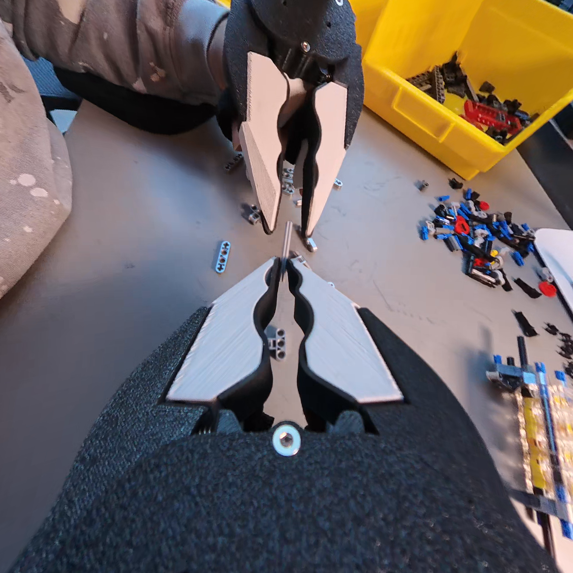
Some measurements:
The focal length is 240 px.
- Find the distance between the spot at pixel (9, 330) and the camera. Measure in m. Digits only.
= 0.161
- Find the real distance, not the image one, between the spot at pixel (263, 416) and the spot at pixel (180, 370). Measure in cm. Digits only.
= 11.2
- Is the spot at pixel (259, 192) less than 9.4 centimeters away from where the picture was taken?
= no
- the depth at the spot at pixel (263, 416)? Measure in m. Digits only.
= 0.162
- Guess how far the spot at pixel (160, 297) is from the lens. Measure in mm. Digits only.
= 186
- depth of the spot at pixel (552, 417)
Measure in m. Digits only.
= 0.154
